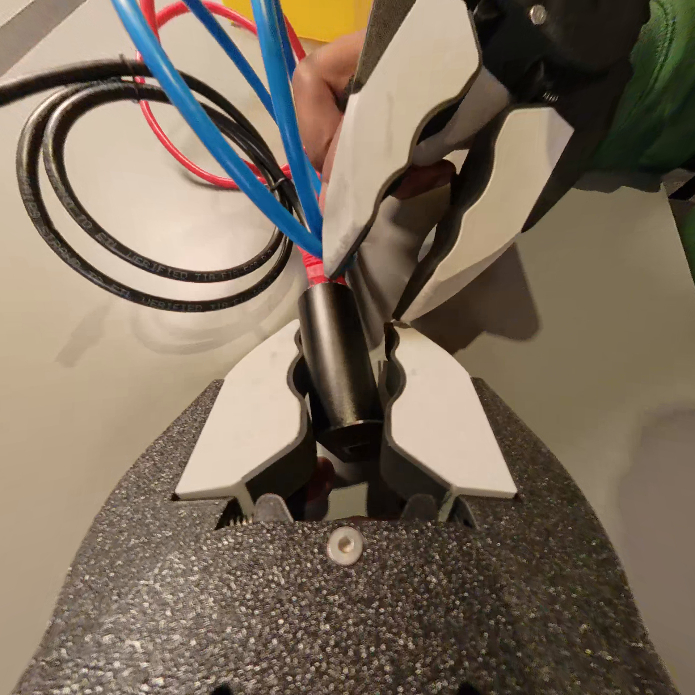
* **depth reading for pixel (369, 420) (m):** 0.081
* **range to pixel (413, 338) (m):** 0.111
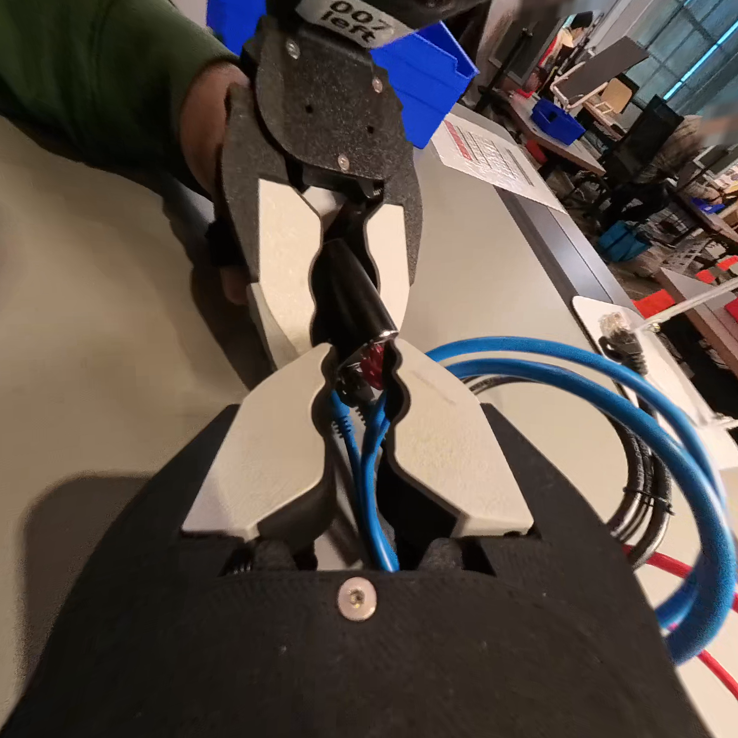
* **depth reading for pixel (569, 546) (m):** 0.061
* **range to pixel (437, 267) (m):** 0.333
